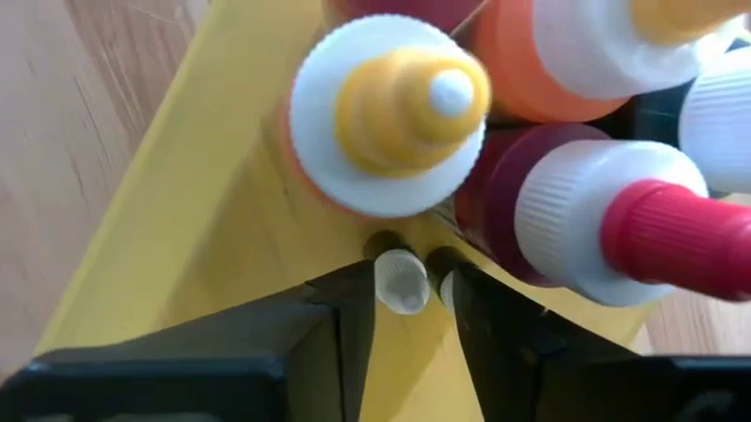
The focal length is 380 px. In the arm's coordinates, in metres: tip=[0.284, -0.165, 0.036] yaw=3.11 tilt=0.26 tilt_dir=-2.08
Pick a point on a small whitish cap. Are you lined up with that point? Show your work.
Small whitish cap: pixel (401, 281)
Where the gripper would land: (410, 264)
Gap right in the picture ≈ -0.003 m
Gap up in the picture ≈ -0.006 m
Picture right, in the arm's axes = (cos(yaw), sin(yaw)) = (cos(3.11), sin(3.11)) = (-1.000, 0.032)
Picture up, in the arm's axes = (-sin(yaw), cos(yaw)) = (-0.032, -1.000)
Move = gap right × picture right + gap up × picture up = -0.003 × (-1.000, 0.032) + (-0.006) × (-0.032, -1.000) = (0.003, 0.006) m
Goal = tip + move = (0.284, -0.165) + (0.003, 0.006) = (0.287, -0.159) m
Distance to move = √(0.003² + 0.006²) = 0.007 m
Lined up (within 0.02 m)? 0.007 < 0.02, so yes
